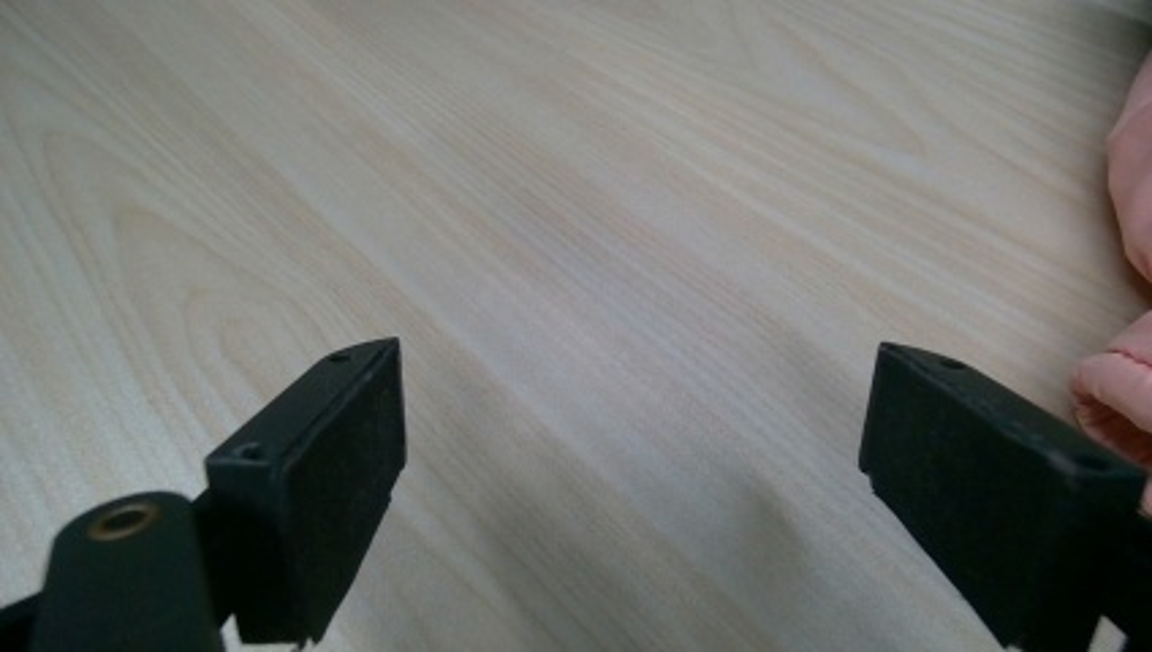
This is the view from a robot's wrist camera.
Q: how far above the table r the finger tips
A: The tips are 21 millimetres up.
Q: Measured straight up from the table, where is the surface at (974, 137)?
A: It's 0 millimetres up.
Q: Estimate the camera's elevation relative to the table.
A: The camera is at 123 millimetres.
